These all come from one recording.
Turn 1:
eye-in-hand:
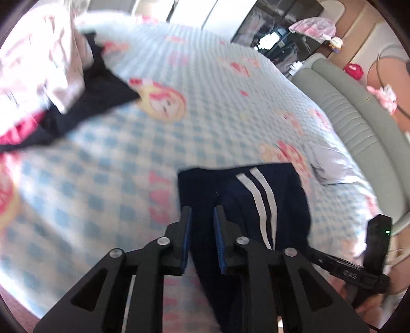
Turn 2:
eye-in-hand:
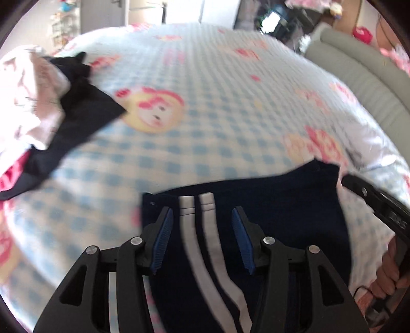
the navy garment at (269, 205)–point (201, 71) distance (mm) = 371
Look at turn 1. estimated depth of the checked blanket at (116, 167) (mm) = 143
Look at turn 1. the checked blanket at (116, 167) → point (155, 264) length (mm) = 114
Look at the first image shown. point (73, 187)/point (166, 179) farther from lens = point (166, 179)
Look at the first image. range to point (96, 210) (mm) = 112
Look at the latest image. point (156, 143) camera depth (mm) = 204
